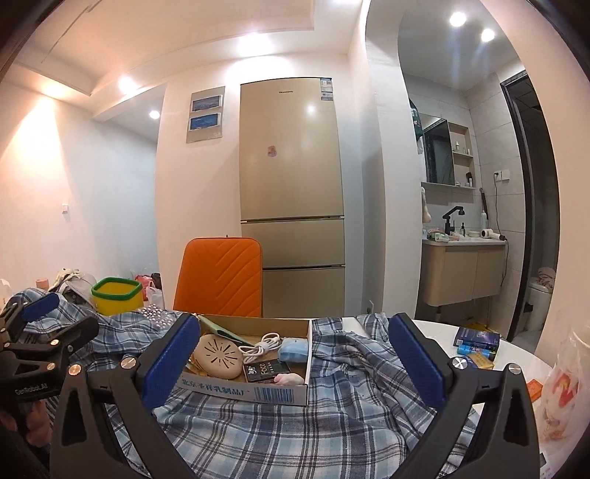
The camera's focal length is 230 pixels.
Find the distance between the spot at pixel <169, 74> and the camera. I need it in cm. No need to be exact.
Approximately 145 centimeters.

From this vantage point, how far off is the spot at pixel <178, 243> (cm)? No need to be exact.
Somewhere near 166 centimeters.

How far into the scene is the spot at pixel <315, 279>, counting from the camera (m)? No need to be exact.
1.14 meters, roughly.

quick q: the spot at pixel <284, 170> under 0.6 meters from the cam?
No.

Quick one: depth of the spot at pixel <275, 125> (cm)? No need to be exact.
Depth: 104 centimeters.

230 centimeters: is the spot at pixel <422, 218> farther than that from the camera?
No.

